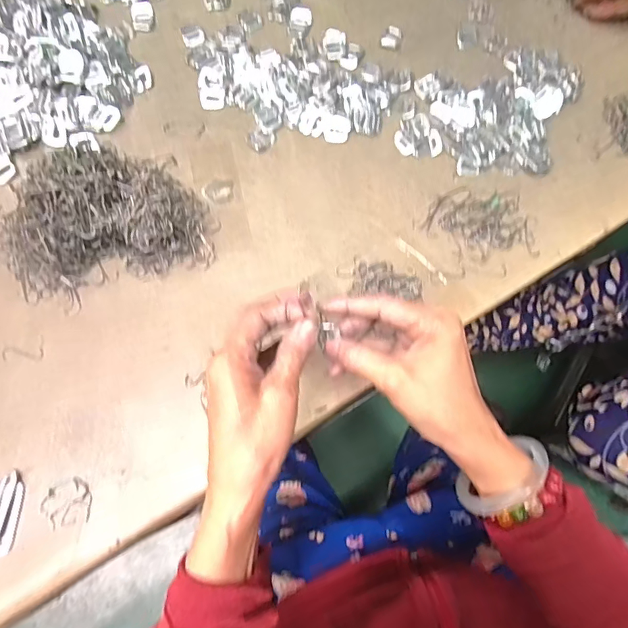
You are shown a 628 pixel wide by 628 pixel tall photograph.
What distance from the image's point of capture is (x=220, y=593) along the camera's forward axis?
0.250 meters

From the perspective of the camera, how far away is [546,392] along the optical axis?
1128mm

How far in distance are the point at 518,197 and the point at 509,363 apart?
0.780 metres

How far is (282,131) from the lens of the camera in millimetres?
508

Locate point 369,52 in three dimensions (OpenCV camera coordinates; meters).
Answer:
(0.067, -0.317, 0.548)

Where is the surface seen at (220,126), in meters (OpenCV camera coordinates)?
(-0.105, -0.210, 0.507)

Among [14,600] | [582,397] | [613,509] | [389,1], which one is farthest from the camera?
[613,509]

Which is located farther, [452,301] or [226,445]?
[452,301]

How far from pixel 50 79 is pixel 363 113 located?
351mm

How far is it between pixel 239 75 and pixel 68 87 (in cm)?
19.1

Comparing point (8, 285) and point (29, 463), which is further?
point (8, 285)

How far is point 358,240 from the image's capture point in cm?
46.6

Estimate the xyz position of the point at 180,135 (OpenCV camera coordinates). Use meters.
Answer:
(-0.149, -0.198, 0.503)

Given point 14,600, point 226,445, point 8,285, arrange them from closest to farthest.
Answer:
point 226,445 → point 14,600 → point 8,285

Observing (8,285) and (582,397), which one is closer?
(8,285)

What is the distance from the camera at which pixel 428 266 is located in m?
0.460

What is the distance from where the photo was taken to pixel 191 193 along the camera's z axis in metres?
0.477

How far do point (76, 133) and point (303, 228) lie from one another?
277mm

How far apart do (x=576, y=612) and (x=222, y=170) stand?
47.8 cm

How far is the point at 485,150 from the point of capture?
49.6 centimetres

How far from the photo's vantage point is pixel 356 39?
1.820ft

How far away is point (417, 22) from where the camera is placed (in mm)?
559

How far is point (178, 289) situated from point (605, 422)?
544mm
